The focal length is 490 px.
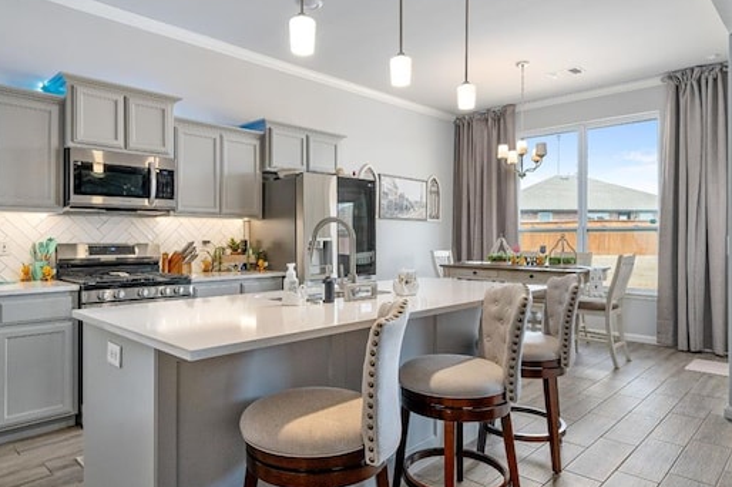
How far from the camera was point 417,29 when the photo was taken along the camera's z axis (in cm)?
433

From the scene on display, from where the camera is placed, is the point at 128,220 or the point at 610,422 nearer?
the point at 610,422

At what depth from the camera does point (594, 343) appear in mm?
5715

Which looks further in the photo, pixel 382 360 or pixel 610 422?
pixel 610 422

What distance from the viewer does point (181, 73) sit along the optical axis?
4308 mm

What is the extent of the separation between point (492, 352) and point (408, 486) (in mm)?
745

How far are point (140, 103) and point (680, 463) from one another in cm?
419

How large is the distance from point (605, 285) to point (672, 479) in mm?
3929

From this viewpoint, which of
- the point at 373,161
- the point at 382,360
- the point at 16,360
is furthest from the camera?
the point at 373,161

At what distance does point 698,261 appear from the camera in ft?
17.5

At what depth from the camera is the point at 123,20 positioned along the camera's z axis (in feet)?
12.8

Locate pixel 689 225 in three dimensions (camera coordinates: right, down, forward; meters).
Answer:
(3.45, -0.19, 5.40)

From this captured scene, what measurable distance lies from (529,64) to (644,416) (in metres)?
3.56

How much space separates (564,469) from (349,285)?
1.52m

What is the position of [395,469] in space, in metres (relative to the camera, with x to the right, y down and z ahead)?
(0.13, 1.06, 2.35)

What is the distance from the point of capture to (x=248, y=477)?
167 centimetres

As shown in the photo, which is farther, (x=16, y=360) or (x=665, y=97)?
(x=665, y=97)

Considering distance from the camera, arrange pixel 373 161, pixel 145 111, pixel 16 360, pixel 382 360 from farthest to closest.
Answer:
pixel 373 161, pixel 145 111, pixel 16 360, pixel 382 360

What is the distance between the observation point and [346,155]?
5848 mm

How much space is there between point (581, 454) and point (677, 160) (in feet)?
13.4

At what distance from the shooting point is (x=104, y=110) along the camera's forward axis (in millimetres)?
3463

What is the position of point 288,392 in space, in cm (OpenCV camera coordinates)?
(-29, 55, 183)

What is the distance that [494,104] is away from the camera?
6795mm
